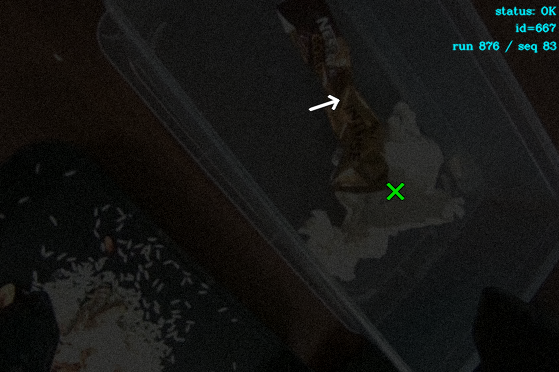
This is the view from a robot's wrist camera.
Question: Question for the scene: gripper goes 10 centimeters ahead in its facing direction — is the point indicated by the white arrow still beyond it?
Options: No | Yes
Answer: Yes

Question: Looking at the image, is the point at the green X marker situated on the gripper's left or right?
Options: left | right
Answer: right

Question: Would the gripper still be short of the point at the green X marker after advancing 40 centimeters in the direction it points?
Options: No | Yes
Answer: No

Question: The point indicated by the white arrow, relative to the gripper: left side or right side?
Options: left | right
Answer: right

